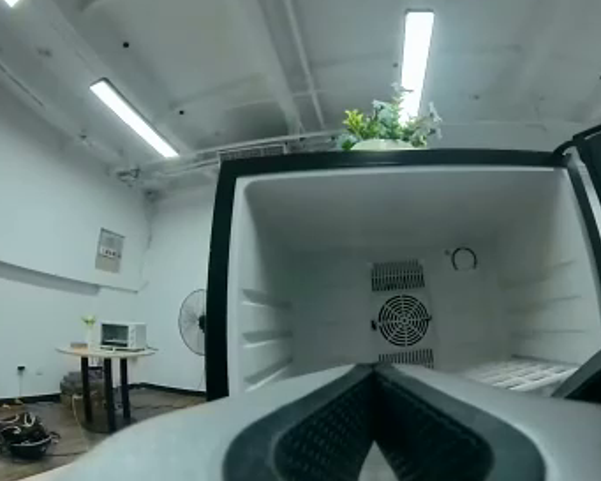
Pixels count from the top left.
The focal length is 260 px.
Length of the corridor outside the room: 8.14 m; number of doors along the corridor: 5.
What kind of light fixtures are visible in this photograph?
Long white ceiling lights
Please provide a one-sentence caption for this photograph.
A robotic gripper faces the open, empty interior of a refrigerator-like cabinet.
The surface at (129, 316) and the round fan grille located at (402, 318): which is further from the camera?
the surface at (129, 316)
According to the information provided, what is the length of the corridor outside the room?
8.14 m
How far away from the viewer does the surface at (337, 339) sit? Round it.
40 cm
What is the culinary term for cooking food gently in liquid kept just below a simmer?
Poaching
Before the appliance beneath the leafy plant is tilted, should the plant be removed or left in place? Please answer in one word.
Removed
Find the distance between the surface at (337, 339) and the round fan grille located at (402, 318). Round it.
11 cm
